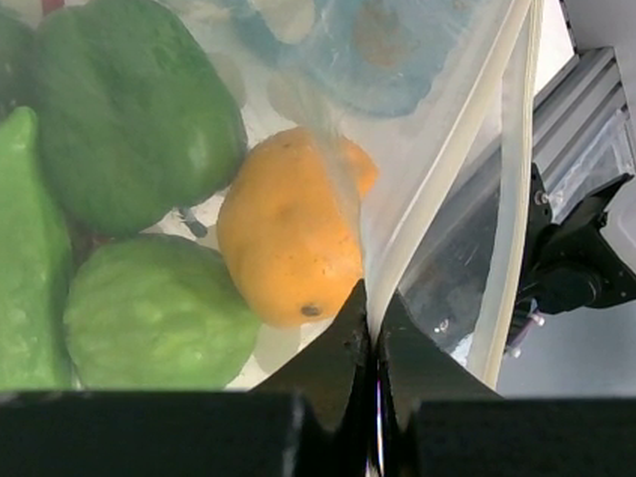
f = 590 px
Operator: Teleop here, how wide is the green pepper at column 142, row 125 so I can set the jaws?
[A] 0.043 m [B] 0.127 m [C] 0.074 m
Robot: [C] 0.074 m
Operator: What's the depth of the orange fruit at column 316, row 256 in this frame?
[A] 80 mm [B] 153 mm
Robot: [B] 153 mm
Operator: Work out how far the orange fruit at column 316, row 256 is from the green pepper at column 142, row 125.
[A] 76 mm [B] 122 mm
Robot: [B] 122 mm
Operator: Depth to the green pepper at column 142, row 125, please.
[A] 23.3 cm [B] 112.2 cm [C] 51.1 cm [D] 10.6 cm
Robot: [A] 23.3 cm
